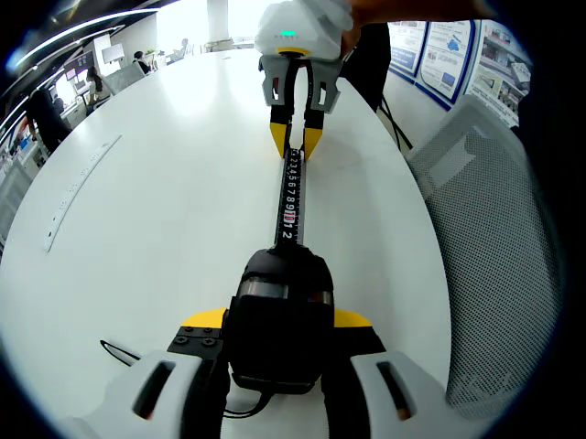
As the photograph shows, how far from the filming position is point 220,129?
10.81 inches

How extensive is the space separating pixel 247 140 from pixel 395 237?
9.13 inches

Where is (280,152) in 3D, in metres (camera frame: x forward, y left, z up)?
(0.231, 0.005, 0.089)

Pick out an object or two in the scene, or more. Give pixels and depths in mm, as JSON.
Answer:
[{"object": "black tape measure case", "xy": [279, 315], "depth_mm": 66}]

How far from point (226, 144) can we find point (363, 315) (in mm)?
265

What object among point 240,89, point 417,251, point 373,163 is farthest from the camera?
point 240,89

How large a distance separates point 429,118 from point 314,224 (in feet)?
6.326

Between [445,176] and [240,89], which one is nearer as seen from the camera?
[445,176]

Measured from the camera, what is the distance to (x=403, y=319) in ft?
0.450

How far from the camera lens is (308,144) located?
214 millimetres

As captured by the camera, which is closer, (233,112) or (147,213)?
(147,213)

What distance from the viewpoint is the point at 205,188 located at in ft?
0.665

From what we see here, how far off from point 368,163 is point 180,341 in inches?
11.29

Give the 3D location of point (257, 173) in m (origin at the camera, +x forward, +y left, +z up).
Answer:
(0.221, 0.032, 0.058)

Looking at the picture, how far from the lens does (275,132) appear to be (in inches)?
8.30

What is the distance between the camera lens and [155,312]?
0.126m

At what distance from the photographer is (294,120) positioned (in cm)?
30.2

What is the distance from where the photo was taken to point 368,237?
184mm
